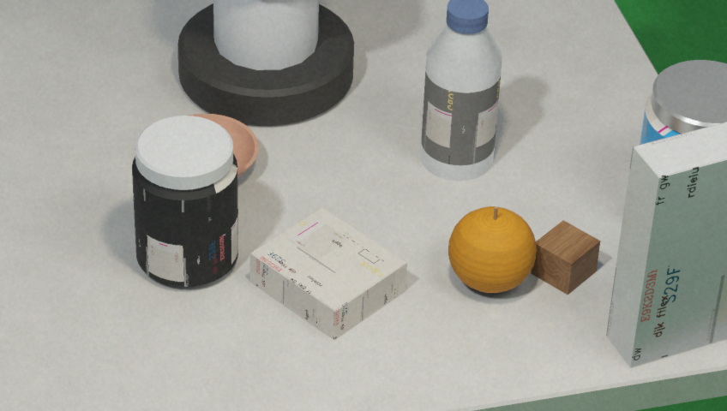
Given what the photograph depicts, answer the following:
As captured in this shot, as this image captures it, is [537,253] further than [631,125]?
No

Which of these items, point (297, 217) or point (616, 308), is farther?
point (297, 217)

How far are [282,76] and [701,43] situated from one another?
53.65 inches

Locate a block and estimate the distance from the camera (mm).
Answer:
(566,257), 1517 mm

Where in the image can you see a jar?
[185,201]

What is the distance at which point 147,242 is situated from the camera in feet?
4.936

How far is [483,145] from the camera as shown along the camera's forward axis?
1611 millimetres

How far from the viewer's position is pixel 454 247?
150.8cm

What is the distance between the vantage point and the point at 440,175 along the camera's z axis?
162.6 centimetres

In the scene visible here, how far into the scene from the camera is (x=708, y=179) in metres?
1.388

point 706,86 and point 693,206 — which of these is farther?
point 706,86

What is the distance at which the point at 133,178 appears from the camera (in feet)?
4.879

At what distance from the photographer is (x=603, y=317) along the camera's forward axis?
4.969 ft

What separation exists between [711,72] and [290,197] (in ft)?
1.052

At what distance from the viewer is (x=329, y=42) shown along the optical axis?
1.696 metres

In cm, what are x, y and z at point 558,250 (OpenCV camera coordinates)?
(13.7, 3.2, 152.3)

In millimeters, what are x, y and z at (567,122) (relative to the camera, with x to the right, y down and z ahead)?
(158, -64, 1683)

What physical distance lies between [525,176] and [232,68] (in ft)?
0.788

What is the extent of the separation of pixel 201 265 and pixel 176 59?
277 millimetres
